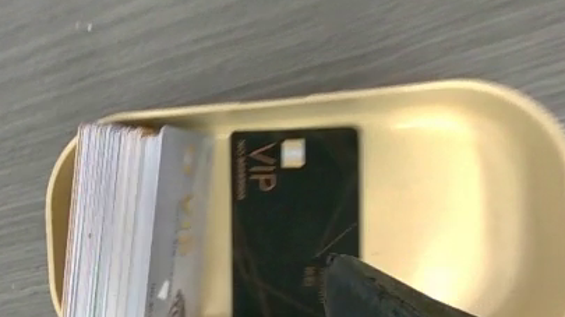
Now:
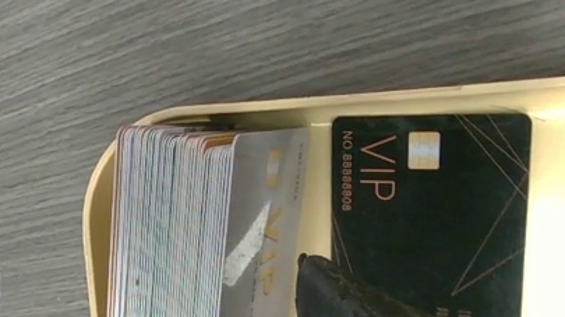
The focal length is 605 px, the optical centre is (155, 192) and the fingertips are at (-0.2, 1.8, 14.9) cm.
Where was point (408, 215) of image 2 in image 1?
[282, 200]
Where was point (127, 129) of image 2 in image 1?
[85, 125]
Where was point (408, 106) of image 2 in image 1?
[280, 120]
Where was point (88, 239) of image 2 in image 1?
[49, 216]
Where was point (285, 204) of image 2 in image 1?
[197, 190]
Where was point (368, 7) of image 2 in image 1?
[254, 56]
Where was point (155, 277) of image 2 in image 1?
[102, 234]
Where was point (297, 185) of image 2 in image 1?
[207, 177]
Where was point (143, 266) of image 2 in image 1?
[94, 227]
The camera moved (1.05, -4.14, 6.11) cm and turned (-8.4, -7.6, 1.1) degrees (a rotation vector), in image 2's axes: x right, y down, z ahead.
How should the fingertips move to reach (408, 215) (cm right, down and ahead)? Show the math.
In image 1: (282, 200)
Lens distortion: small
Corrected for the turn = (282, 200) rotated by (8.4, 7.6, -1.1) degrees = (370, 106)
Parallax in y = 106 - 215 = -109 px
Pixels from centre = 106 - 192 = -86 px
Depth = (focal length * move down - pixels from centre * move ahead) / parallax = (605 * (-4.14) - (-86) * 6.11) / (-109) = (-2504.7 - (-525.46)) / (-109) = -1979.24 / (-109) = 18.2 cm
Right of the camera = (x - centre x) * depth / focal length = (408 - 155) * 18.2 / 605 = 7.6 cm
Down from the camera = (y - centre y) * depth / focal length = (215 - 192) * 18.2 / 605 = 0.7 cm
From the fingertips = (right, down, depth) - fingertips = (7.6, 0.7, 18.2) - (-0.2, 1.8, 14.9) = (7.8, -1.1, 3.3) cm
Between the fingers? no
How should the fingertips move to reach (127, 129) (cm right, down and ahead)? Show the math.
In image 1: (85, 125)
Lens distortion: small
Corrected for the turn = (85, 125) rotated by (8.4, 7.6, -1.1) degrees = (163, 34)
Parallax in y = 34 - 129 = -95 px
Pixels from centre = 34 - 192 = -158 px
Depth = (focal length * move down - pixels from centre * move ahead) / parallax = (605 * (-4.14) - (-158) * 6.11) / (-95) = (-2504.7 - (-965.38)) / (-95) = -1539.32 / (-95) = 16.2 cm
Right of the camera = (x - centre x) * depth / focal length = (127 - 155) * 16.2 / 605 = -0.7 cm
Down from the camera = (y - centre y) * depth / focal length = (129 - 192) * 16.2 / 605 = -1.7 cm
From the fingertips = (right, down, depth) - fingertips = (-0.7, -1.7, 16.2) - (-0.2, 1.8, 14.9) = (-0.5, -3.5, 1.3) cm
Between the fingers? no
